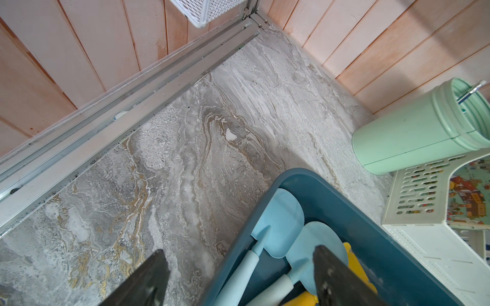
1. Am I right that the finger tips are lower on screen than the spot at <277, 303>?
no
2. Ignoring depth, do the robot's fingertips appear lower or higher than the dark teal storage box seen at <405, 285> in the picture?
higher
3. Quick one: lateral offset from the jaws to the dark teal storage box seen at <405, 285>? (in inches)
9.2in to the right
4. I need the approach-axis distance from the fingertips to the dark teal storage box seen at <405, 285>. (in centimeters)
7.6cm
